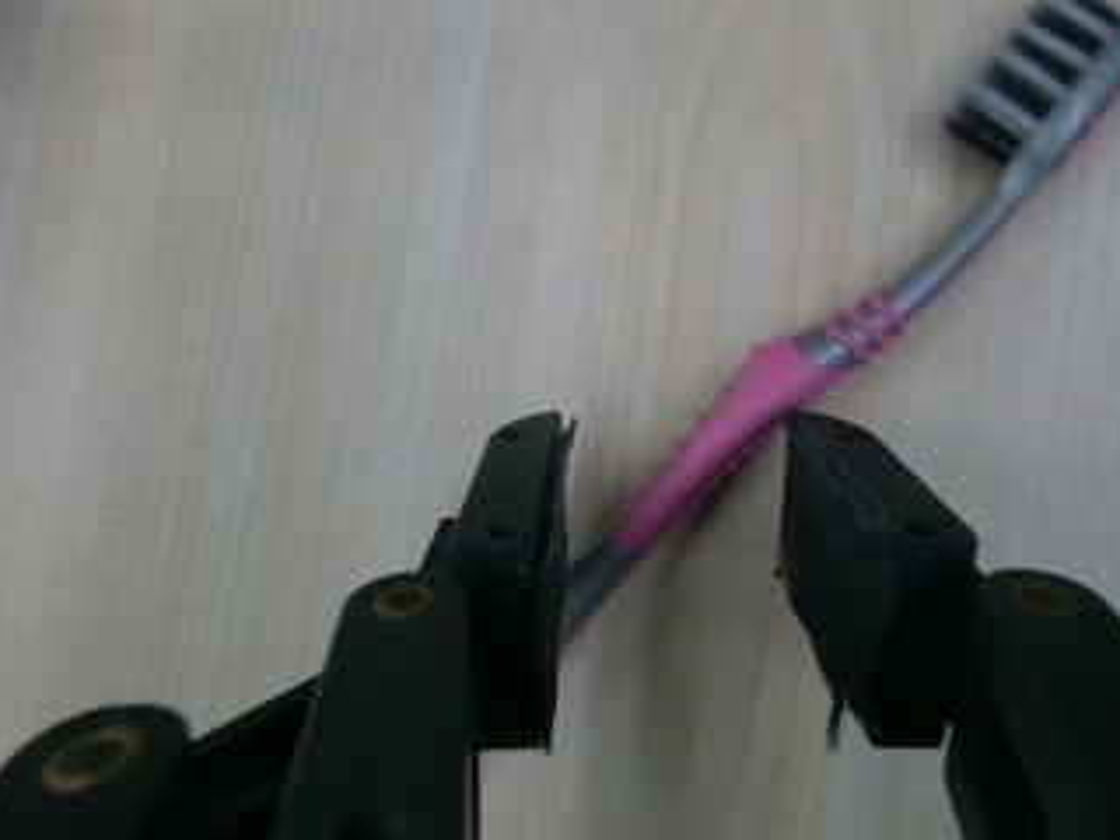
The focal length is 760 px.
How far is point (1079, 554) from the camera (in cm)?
11.0
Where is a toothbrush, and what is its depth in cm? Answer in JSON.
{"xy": [1065, 61], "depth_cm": 11.2}
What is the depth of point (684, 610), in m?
0.116
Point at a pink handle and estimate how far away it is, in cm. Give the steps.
Position in the image: (778, 379)
Endpoints: (619, 518), (801, 359)
Size in pixels = sqrt((801 - 619)^2 + (518 - 359)^2) = 242 px
Real size: about 3.5 cm
Depth = focal length * real size / size in pixels = 760 * 3.5 / 242 = 11.0 cm
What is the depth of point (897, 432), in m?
0.114
